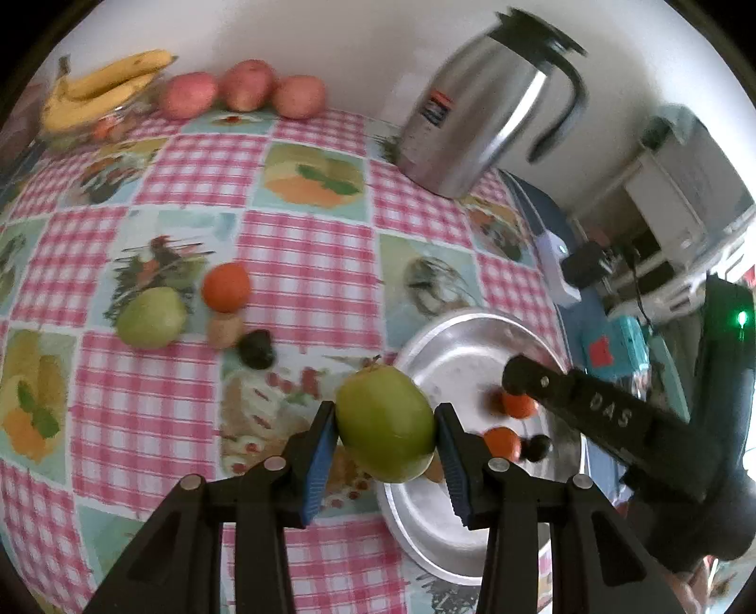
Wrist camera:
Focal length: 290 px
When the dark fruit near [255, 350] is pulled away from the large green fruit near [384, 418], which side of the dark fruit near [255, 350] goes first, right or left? left
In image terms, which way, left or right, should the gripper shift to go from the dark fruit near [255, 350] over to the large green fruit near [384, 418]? right
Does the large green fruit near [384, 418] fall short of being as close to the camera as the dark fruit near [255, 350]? no
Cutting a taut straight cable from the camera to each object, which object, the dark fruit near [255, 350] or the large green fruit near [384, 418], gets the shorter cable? the large green fruit
